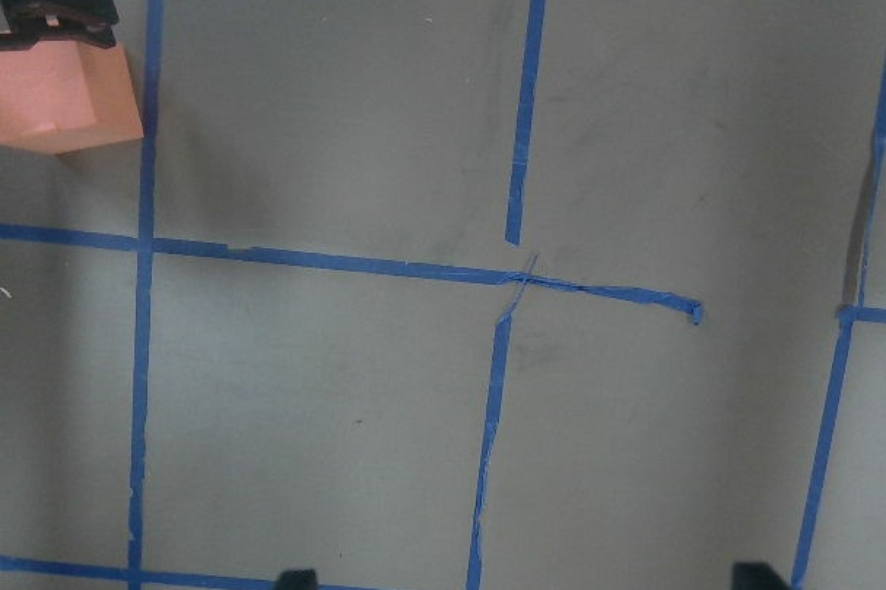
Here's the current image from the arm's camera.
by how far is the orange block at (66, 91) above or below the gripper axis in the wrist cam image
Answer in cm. up by 17.3
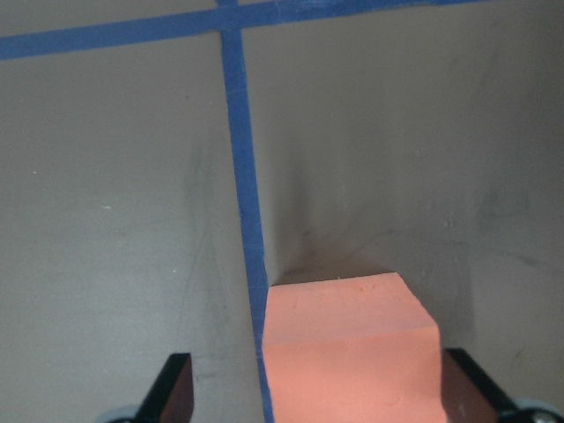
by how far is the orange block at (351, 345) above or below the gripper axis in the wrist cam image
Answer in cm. up by 1.3
